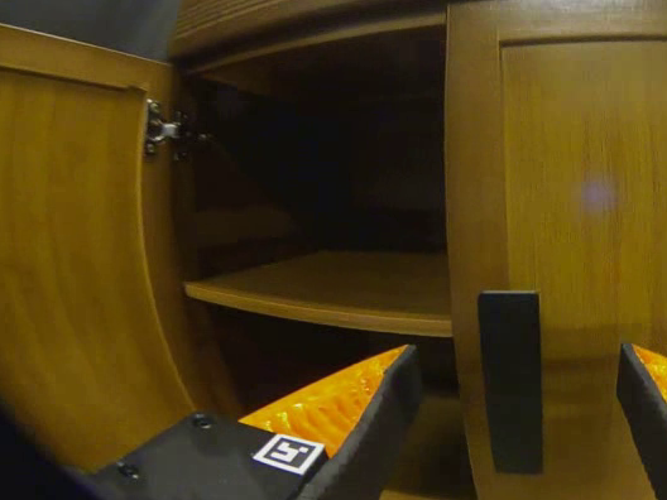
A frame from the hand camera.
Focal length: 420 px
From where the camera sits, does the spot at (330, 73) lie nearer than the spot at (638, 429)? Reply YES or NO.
NO
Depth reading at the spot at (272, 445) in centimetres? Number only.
9.2
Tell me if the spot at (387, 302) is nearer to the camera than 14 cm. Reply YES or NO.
NO
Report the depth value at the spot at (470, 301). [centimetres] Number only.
22.0
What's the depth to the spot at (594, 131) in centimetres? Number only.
16.5
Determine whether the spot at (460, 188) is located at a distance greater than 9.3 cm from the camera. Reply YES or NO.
YES
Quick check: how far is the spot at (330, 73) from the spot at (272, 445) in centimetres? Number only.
34.9
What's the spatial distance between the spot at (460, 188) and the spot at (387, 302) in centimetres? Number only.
12.2
